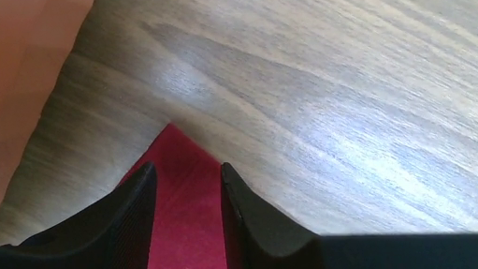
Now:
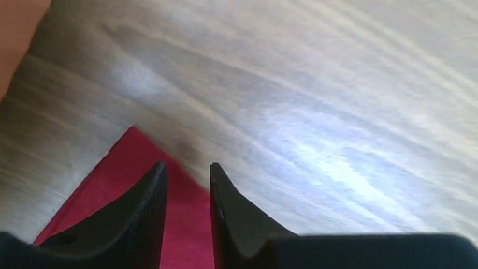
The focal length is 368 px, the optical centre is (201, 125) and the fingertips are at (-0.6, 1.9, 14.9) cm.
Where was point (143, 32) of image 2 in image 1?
[182, 29]
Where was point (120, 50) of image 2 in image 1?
[159, 47]
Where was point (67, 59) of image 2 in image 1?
[109, 57]
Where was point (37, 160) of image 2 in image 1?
[81, 155]
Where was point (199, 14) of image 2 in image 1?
[238, 9]
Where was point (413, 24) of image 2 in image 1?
[468, 11]
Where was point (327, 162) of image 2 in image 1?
[374, 159]
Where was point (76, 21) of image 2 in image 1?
[117, 20]
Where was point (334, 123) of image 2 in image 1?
[380, 117]
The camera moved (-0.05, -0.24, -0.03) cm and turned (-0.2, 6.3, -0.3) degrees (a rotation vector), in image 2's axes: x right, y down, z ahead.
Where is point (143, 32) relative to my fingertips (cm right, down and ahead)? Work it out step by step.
Same point in image 1: (182, 29)
Lens distortion: small
Without the rotation = (182, 29) rotated by (0.2, -6.3, 0.3) degrees = (142, 26)
Parallax in y = 26 - 32 = -6 px, too small to triangulate
Estimated depth ~ 15.7 cm
Right of the camera = (x - centre x) * depth / focal length = (143 - 201) * 15.7 / 368 = -2.5 cm
Down from the camera = (y - centre y) * depth / focal length = (32 - 125) * 15.7 / 368 = -4.0 cm
Offset = (right, down, depth) - fingertips = (-2.5, -4.0, 15.7) - (-0.6, 1.9, 14.9) = (-1.9, -5.9, 0.8) cm
Between the fingers? no
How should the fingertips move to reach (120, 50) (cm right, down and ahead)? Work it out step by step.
Same point in image 1: (159, 47)
Lens distortion: small
Without the rotation = (159, 47) rotated by (0.2, -6.3, 0.3) degrees = (118, 44)
Parallax in y = 44 - 50 = -6 px, too small to triangulate
Estimated depth ~ 15.8 cm
Right of the camera = (x - centre x) * depth / focal length = (120 - 201) * 15.8 / 368 = -3.5 cm
Down from the camera = (y - centre y) * depth / focal length = (50 - 125) * 15.8 / 368 = -3.2 cm
Offset = (right, down, depth) - fingertips = (-3.5, -3.2, 15.8) - (-0.6, 1.9, 14.9) = (-2.9, -5.1, 0.9) cm
Between the fingers? no
